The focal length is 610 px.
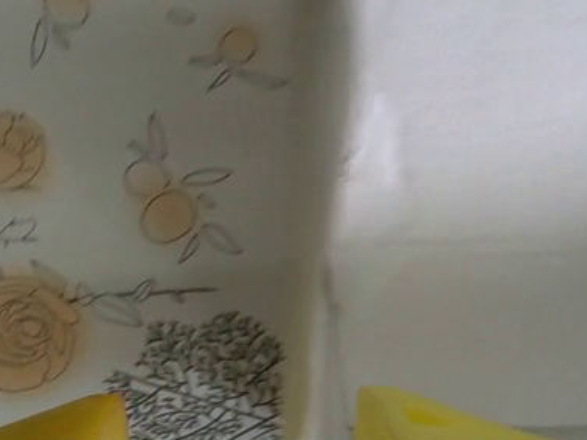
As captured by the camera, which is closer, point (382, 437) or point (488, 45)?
point (382, 437)

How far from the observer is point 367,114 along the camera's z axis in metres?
0.146

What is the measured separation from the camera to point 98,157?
13.2cm

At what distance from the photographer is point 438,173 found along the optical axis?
15.1 cm

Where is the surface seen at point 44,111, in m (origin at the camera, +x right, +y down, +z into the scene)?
(-0.055, -0.024, 0.129)

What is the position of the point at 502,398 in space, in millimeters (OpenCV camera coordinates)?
(49, 42, 149)

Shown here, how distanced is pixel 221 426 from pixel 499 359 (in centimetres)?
6.8

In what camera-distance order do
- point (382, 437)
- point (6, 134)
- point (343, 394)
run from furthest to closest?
1. point (343, 394)
2. point (6, 134)
3. point (382, 437)

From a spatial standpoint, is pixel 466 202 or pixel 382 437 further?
pixel 466 202

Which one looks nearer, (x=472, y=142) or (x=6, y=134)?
(x=6, y=134)

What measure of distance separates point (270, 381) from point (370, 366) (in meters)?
0.023

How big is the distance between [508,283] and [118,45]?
10.7 centimetres

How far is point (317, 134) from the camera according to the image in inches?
5.65

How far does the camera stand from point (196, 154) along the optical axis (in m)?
0.137

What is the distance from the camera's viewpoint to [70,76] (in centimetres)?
13.0

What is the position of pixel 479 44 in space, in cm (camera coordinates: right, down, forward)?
(4.5, -4.3, 15.1)

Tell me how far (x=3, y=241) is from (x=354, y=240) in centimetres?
8.1

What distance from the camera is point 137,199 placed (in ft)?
0.442

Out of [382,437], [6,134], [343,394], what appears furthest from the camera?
[343,394]

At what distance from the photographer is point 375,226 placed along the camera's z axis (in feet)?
0.485

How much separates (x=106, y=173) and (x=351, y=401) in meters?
0.078

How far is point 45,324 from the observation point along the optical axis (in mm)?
132

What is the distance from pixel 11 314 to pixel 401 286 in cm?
8.9
